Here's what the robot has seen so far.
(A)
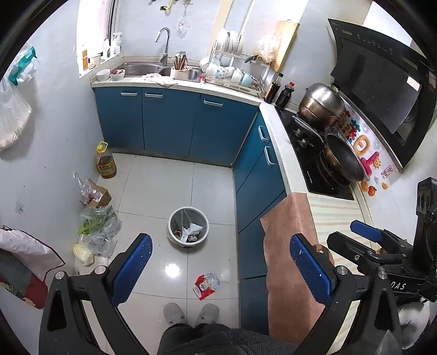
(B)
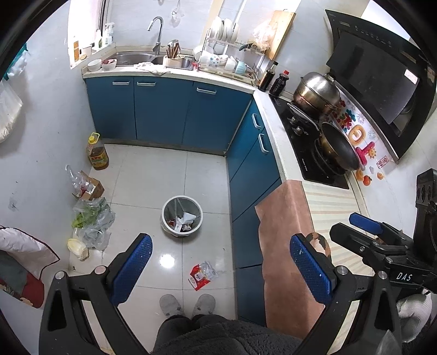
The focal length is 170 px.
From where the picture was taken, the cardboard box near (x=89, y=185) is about 952 mm away.
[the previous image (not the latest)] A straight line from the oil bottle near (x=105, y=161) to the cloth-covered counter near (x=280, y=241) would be 1373 mm long.
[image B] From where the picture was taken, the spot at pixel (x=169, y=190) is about 1329 mm away.
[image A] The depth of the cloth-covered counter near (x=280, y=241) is 619 mm.
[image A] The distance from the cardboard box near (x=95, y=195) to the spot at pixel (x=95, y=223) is 221 mm.
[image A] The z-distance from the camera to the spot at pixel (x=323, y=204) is 633 mm.
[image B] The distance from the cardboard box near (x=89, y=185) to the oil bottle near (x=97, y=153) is 295 mm.
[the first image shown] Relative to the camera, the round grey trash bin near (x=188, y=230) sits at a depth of 1031 mm.
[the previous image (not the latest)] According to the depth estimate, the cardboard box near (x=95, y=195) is 995 mm from the camera.
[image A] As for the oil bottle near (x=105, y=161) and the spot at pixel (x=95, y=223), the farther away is the oil bottle near (x=105, y=161).
